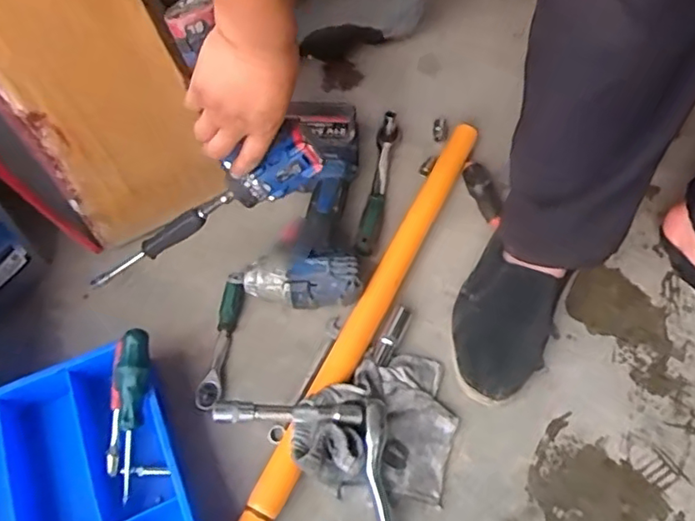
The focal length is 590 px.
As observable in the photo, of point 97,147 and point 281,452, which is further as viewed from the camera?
point 97,147

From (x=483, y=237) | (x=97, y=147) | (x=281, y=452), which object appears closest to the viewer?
(x=281, y=452)

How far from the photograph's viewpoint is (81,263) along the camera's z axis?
0.740 m

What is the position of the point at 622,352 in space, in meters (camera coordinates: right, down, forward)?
(0.309, 0.103, 0.667)

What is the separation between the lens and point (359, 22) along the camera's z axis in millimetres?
822

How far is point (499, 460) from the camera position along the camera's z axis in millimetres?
609

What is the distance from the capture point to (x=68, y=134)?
2.038 feet

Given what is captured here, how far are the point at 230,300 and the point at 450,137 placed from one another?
0.367 meters

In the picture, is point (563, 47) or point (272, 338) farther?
point (272, 338)

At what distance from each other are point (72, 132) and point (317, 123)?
0.276 m

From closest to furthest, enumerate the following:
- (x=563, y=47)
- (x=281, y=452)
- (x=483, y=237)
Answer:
(x=563, y=47) → (x=281, y=452) → (x=483, y=237)

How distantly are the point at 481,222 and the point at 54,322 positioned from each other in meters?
0.527

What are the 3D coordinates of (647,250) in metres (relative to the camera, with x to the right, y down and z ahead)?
(0.373, -0.012, 0.741)

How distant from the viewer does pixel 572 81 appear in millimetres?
466

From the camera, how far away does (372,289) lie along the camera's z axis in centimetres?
67.7

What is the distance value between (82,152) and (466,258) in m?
0.458

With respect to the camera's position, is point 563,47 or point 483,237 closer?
point 563,47

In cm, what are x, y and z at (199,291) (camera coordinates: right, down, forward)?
(-18.0, 3.7, 71.8)

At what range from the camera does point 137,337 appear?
57.6 centimetres

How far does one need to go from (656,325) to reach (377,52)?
53.3cm

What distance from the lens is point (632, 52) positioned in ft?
1.323

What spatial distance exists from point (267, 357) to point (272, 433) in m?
0.089

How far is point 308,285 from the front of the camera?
649mm
